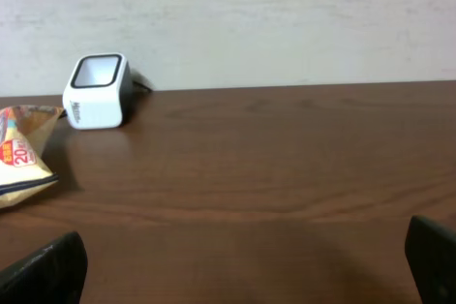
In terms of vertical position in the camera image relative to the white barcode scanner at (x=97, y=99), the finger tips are further down.
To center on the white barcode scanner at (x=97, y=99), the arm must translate left.
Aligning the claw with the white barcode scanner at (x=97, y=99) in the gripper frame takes 21 centimeters to the left and 7 centimeters down.
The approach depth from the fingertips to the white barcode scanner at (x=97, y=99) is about 38 centimeters.
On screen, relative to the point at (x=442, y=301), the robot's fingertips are higher.
